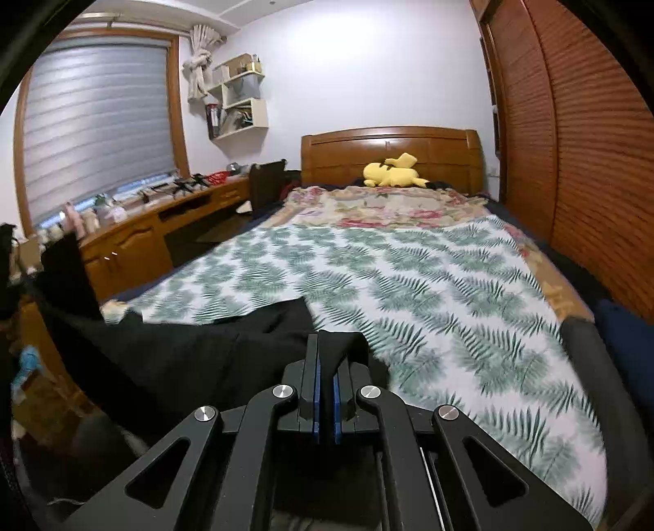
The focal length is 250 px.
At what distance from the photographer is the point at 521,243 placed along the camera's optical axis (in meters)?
0.600

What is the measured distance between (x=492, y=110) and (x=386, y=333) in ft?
6.651

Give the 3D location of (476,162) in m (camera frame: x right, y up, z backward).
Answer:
(1.136, 0.879, -1.529)

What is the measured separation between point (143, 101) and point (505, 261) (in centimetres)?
252.1

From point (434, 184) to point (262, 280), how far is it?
1422mm

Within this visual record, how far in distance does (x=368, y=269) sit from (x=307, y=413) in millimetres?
625

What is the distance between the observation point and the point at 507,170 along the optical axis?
3.260ft

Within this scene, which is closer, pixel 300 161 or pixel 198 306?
pixel 198 306

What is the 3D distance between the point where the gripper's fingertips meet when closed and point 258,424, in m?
0.068

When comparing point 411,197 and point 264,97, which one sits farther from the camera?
point 264,97

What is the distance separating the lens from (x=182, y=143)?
176.9cm

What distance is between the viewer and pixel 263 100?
1818 mm

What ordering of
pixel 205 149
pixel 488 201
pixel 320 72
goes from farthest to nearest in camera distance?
1. pixel 205 149
2. pixel 320 72
3. pixel 488 201

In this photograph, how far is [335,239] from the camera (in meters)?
0.926

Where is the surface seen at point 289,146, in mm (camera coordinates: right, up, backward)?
(-319, 1143, -1973)

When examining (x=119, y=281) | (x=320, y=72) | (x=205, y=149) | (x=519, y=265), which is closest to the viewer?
(x=519, y=265)

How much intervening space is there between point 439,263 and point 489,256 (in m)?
0.152

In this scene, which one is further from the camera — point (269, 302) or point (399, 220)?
point (399, 220)

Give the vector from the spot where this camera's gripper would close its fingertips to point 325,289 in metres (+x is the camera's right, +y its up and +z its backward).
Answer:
(-0.001, 0.010, -0.489)

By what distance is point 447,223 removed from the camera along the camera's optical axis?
909 millimetres

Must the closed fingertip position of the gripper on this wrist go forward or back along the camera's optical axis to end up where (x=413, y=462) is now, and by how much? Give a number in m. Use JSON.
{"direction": "back", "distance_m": 0.079}

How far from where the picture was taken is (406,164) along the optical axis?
1.653 m

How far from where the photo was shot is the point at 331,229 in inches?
41.40

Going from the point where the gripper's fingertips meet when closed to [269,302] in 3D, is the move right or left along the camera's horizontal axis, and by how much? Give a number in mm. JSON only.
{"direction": "left", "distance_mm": 136}

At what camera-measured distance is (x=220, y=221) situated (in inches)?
72.90

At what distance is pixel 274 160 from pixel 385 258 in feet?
5.857

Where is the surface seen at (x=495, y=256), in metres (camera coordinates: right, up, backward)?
(0.472, 0.062, -0.595)
